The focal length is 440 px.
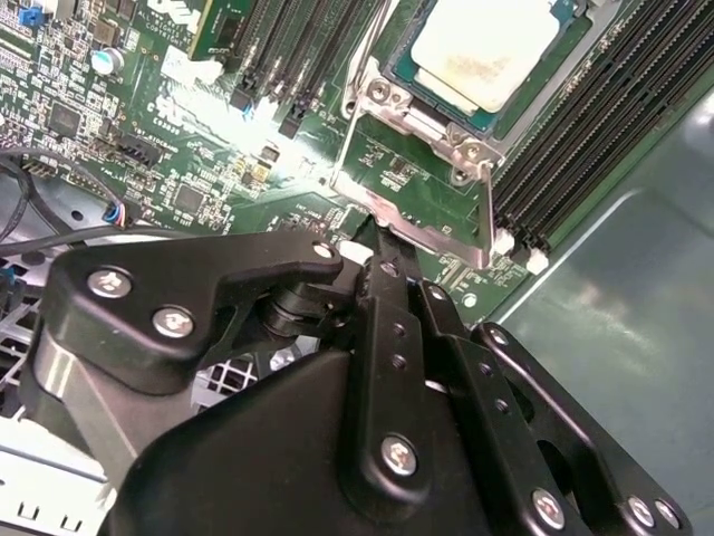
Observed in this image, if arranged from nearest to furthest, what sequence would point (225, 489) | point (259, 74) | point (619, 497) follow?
point (225, 489) < point (619, 497) < point (259, 74)

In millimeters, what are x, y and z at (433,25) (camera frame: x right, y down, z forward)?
(28, -86, 157)

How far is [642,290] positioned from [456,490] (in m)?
0.14

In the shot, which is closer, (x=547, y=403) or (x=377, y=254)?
(x=547, y=403)

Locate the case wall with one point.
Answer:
[625, 336]

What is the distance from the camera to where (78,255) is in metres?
0.07

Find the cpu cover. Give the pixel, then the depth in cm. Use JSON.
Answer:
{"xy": [488, 206], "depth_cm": 19.3}

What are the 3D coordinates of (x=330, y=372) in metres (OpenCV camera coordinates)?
(-0.004, 0.020, 0.082)

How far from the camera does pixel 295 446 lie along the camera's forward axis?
64 millimetres

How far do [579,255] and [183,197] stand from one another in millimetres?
184

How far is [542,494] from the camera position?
0.07 m

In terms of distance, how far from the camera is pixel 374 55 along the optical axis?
0.549ft

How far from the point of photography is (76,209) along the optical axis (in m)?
0.22

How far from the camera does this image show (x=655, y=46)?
16.6 cm

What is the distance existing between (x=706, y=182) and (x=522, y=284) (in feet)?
0.29

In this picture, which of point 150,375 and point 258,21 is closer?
point 150,375

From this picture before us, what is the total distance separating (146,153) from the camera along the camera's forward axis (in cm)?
19.2

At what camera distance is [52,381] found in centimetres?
6.9

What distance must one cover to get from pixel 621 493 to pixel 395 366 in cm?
4.9
